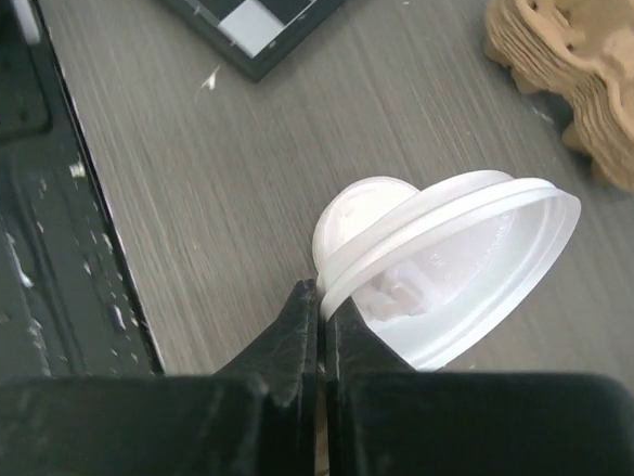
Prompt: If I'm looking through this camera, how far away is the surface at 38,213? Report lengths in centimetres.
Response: About 32.4 centimetres from the camera.

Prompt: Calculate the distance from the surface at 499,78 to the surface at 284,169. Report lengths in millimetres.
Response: Approximately 218 millimetres.

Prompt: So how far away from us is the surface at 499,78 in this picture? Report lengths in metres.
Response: Roughly 0.418 metres.

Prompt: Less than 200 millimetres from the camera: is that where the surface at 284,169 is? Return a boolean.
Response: False

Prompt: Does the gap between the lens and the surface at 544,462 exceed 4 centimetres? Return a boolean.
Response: False

